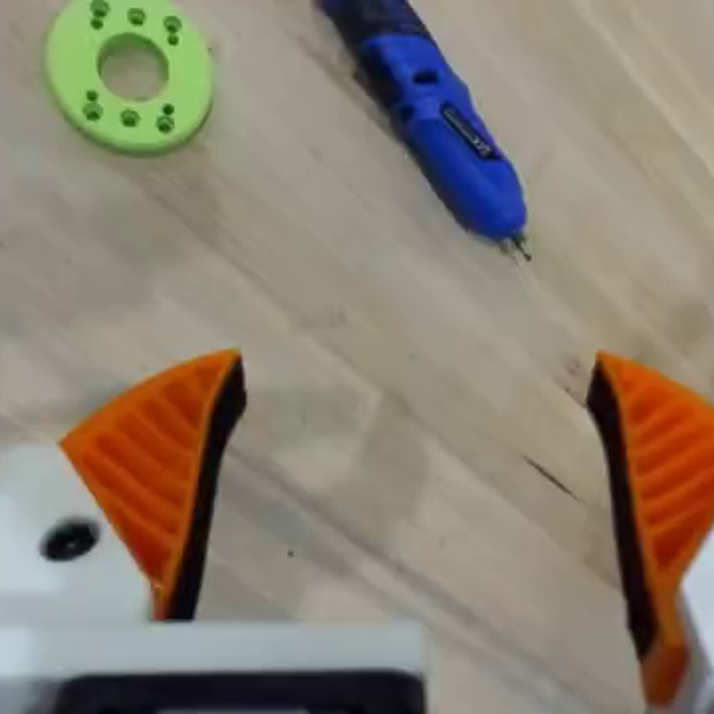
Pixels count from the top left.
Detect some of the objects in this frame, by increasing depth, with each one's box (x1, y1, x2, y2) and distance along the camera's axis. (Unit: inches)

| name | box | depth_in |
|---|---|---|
| green plastic ring | [46, 0, 212, 153] | 15.6 |
| blue electric screwdriver | [321, 0, 530, 258] | 17.5 |

